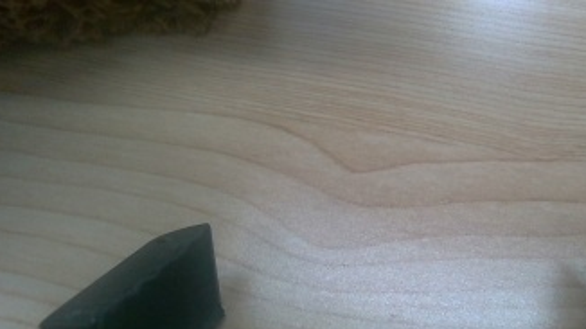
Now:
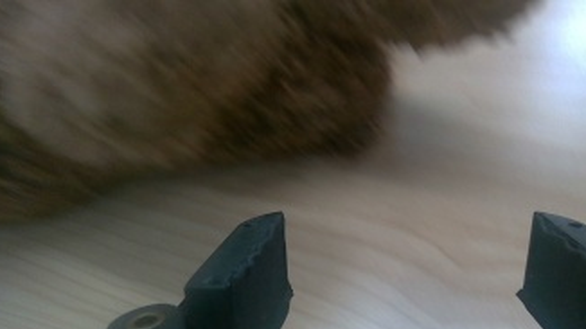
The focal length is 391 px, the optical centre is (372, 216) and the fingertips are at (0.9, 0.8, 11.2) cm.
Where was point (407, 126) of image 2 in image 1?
out of view
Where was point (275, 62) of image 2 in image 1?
out of view
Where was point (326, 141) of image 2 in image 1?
[153, 9]
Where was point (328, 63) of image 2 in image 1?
out of view
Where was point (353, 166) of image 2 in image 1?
[195, 42]
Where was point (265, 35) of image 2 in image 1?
out of view
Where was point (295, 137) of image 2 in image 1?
[108, 7]
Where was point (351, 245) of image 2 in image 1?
[193, 153]
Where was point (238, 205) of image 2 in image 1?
[26, 113]
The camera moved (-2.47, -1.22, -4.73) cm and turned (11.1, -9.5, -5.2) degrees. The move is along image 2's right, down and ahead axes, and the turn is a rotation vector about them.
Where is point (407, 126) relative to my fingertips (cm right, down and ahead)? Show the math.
In image 1: out of view, so can't triangulate
Estimated depth ≈ 22.7 cm
Right of the camera = (x − centre x) × depth ÷ focal length = (407 − 372) × 22.7 ÷ 391 = 2.0 cm
Down from the camera = (y − centre y) × depth ÷ focal length = (126 − 216) × 22.7 ÷ 391 = -5.2 cm
From the fingertips = (right, down, depth) − fingertips = (2.0, -5.2, 22.7) − (0.9, 0.8, 11.2) = (1.1, -6.0, 11.5) cm
Would closing now pinch that exact spot? no
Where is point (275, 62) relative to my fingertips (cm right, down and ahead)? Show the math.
In image 1: out of view, so can't triangulate
Estimated depth ≈ 17.1 cm
Right of the camera = (x − centre x) × depth ÷ focal length = (275 − 372) × 17.1 ÷ 391 = -4.2 cm
Down from the camera = (y − centre y) × depth ÷ focal length = (62 − 216) × 17.1 ÷ 391 = -6.7 cm
From the fingertips = (right, down, depth) − fingertips = (-4.2, -6.7, 17.1) − (0.9, 0.8, 11.2) = (-5.1, -7.5, 5.9) cm
Would closing now pinch that exact spot? no
